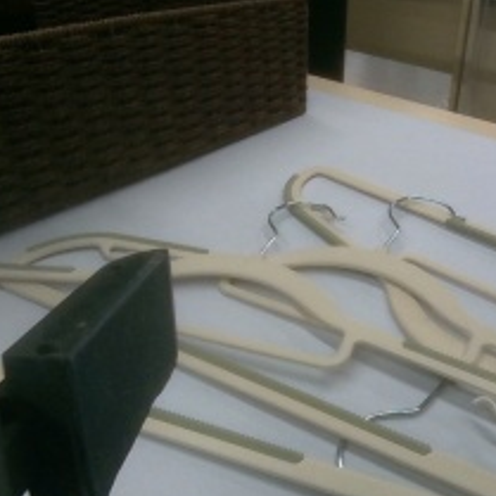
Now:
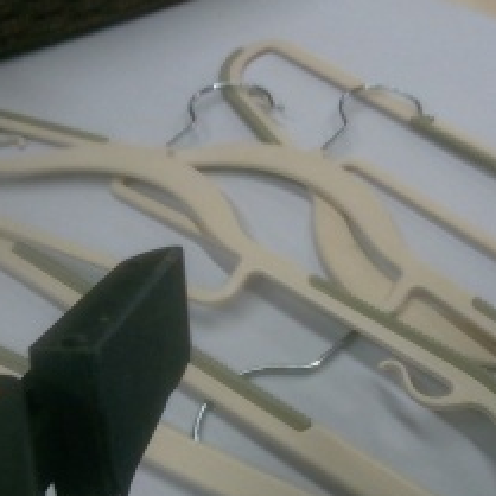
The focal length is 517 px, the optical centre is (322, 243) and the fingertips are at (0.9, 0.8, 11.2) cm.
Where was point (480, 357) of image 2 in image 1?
out of view
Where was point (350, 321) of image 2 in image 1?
[442, 371]
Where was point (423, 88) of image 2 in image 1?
[448, 197]
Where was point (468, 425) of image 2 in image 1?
out of view
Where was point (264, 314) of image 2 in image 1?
[369, 374]
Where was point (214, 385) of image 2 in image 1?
[347, 427]
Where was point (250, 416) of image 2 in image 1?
[381, 447]
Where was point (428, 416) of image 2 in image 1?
out of view
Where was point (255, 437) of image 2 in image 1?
[388, 463]
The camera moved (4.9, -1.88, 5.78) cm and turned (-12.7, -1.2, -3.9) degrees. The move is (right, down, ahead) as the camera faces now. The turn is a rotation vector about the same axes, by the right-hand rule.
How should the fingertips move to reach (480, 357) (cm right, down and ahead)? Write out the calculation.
In image 1: out of view, so can't triangulate
Estimated depth ≈ 18.6 cm
Right of the camera = (x - centre x) * depth / focal length = (480 - 322) * 18.6 / 517 = 5.7 cm
Down from the camera = (y - centre y) * depth / focal length = (357 - 243) * 18.6 / 517 = 4.1 cm
Offset = (right, down, depth) - fingertips = (5.7, 4.1, 18.6) - (0.9, 0.8, 11.2) = (4.8, 3.3, 7.4) cm
If I closed now, would that point be between the fingertips? no
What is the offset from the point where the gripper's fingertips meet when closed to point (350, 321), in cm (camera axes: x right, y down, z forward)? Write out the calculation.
In image 1: (442, 371)
Lens distortion: small
Corrected for the turn = (442, 371) rotated by (12.7, 1.2, 3.9) degrees = (445, 262)
Parallax in x = 445 - 350 = 95 px
Pixels from centre = 445 - 322 = 123 px
Depth = (focal length * move right - pixels from centre * move ahead) / parallax = (517 * 4.9 - 123 * 5.78) / 95 = (2533.3 - 710.94) / 95 = 1822.36 / 95 = 19.2 cm
Right of the camera = (x - centre x) * depth / focal length = (350 - 322) * 19.2 / 517 = 1.0 cm
Down from the camera = (y - centre y) * depth / focal length = (321 - 243) * 19.2 / 517 = 2.9 cm
Offset = (right, down, depth) - fingertips = (1.0, 2.9, 19.2) - (0.9, 0.8, 11.2) = (0.1, 2.1, 8.0) cm
If I closed now, would that point be between the fingertips? no
